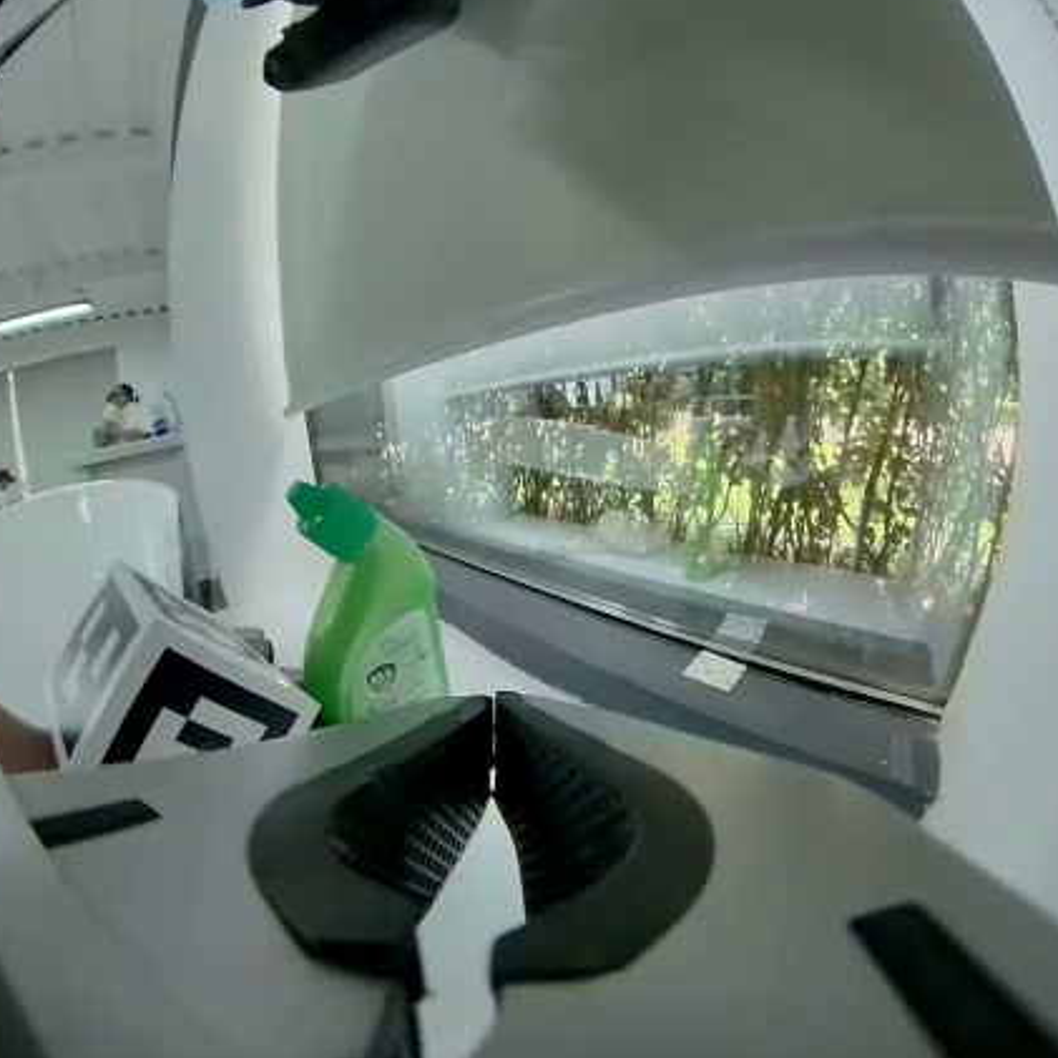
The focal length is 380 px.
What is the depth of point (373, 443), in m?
0.963
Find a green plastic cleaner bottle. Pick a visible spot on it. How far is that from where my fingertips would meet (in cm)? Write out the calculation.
Where the fingertips would meet: at (464, 683), depth ≈ 10.7 cm
Green plastic cleaner bottle: at (375, 652), depth ≈ 17.4 cm
Forward = object depth - fingertip depth = 17.4 - 10.7 = 6.7 cm
Right of the fingertips ≈ -4.8 cm
Down from the fingertips ≈ 1.8 cm
Straight-line distance = √(forward² + right² + down²) = √(6.7² + (-4.8)² + 1.8²) = 8.4 cm
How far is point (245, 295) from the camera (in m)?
0.538
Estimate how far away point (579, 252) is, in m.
0.145
